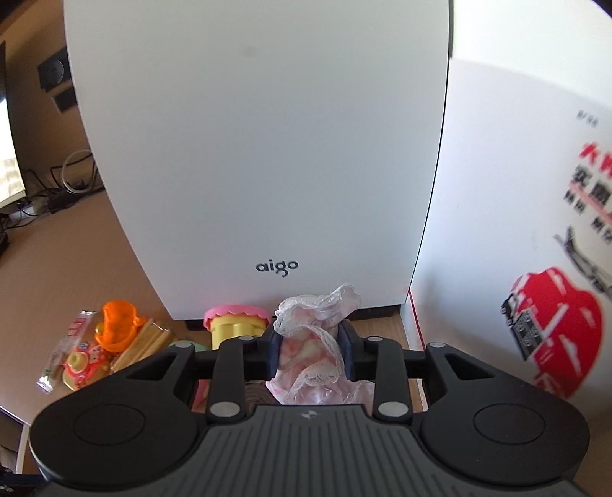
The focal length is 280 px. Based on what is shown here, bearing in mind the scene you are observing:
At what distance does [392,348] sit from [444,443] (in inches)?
1.86

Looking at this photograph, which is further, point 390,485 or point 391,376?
point 391,376

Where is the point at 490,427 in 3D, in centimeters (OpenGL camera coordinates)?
(4.0, -3.6, -4.4)

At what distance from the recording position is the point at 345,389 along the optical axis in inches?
4.79

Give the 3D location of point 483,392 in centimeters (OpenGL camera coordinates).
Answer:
(4.5, -3.3, -5.6)

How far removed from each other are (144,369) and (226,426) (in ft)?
0.122

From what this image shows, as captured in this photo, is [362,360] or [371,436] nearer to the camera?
[371,436]

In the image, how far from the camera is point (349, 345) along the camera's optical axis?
0.103 meters

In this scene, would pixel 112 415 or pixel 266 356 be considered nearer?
pixel 112 415

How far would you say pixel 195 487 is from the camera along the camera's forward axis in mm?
33

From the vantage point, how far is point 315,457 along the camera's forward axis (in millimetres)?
43

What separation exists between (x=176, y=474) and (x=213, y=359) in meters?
0.051

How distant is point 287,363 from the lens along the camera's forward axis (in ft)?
0.405

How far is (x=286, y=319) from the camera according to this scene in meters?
0.123

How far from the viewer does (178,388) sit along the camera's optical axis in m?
0.065

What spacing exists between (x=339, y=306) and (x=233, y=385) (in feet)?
0.239

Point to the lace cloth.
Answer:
(314,337)

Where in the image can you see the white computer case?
(260, 152)

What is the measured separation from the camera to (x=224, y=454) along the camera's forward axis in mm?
43
